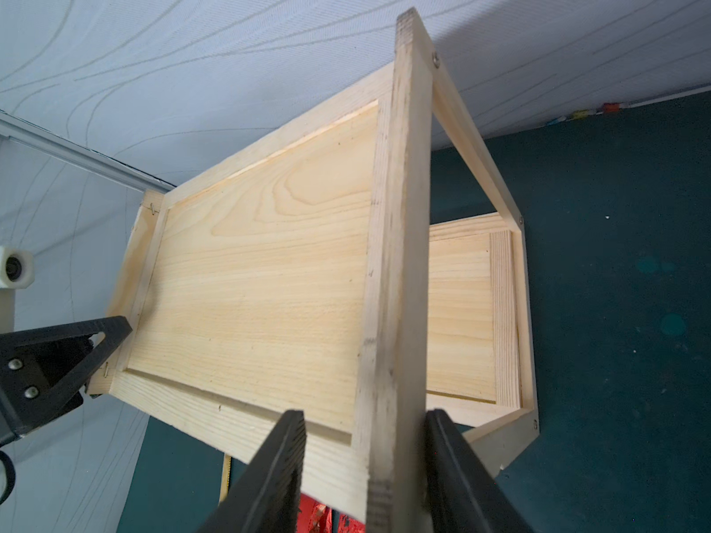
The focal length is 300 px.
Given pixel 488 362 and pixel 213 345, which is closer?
pixel 213 345

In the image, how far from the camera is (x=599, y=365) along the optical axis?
238 millimetres

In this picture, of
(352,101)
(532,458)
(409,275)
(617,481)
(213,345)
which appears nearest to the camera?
(409,275)

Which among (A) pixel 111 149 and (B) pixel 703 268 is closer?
(B) pixel 703 268

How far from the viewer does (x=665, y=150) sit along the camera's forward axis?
9.70 inches

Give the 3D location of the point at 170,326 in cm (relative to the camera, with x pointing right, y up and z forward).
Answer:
(-13.9, -4.2, 22.6)

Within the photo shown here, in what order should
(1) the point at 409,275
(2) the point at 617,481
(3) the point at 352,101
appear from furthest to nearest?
(2) the point at 617,481
(3) the point at 352,101
(1) the point at 409,275

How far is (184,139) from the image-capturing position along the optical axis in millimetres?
508

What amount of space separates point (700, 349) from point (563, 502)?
0.142 meters

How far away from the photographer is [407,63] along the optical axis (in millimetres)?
119

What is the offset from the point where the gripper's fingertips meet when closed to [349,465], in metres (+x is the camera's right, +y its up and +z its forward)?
(-0.003, -0.014, 0.006)

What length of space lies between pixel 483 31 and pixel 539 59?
60 mm

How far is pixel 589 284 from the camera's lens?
0.838ft

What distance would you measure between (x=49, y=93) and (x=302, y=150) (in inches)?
21.05

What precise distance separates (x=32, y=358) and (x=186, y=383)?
0.118 meters

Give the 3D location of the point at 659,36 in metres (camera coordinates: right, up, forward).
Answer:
(0.234, 0.166, 0.225)

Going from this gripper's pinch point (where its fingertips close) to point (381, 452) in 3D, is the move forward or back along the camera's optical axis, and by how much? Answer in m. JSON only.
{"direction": "back", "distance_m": 0.020}

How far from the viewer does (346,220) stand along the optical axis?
145 mm

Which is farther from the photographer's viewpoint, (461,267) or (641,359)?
(461,267)

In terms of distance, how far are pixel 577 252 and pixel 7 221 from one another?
2.873ft

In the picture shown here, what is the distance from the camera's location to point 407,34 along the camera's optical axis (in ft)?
0.401

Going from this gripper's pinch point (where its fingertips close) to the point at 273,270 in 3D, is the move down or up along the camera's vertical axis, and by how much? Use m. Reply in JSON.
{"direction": "up", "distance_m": 0.046}

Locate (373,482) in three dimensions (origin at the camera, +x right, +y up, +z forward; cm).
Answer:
(0.5, -5.0, 7.5)

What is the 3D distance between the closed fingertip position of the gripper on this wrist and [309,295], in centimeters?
6.7

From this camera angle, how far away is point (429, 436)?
8.7cm

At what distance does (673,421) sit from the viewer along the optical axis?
0.208 m

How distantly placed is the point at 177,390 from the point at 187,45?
1.079 feet
